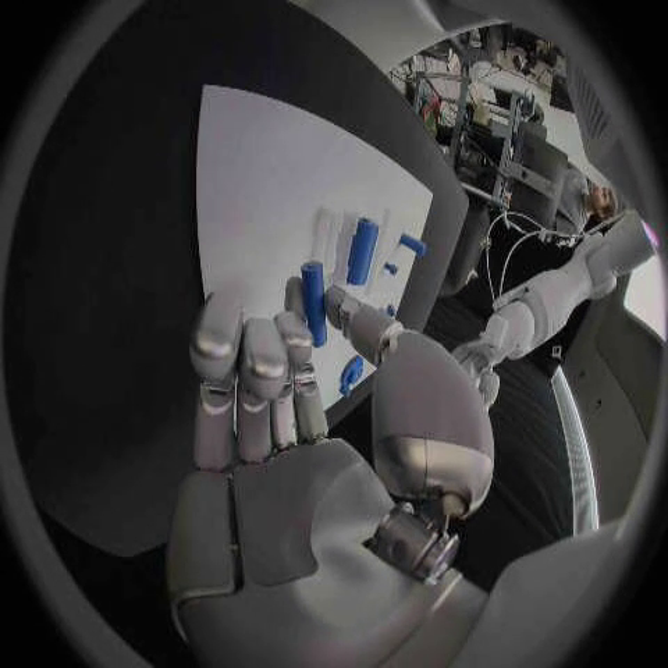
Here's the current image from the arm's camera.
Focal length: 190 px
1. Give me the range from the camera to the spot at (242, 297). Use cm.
15.3
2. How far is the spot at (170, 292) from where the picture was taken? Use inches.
4.4
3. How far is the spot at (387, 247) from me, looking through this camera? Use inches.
10.1
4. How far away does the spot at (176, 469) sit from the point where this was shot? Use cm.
18.3
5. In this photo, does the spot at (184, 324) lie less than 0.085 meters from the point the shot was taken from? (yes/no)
No
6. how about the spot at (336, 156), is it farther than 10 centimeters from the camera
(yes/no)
Yes
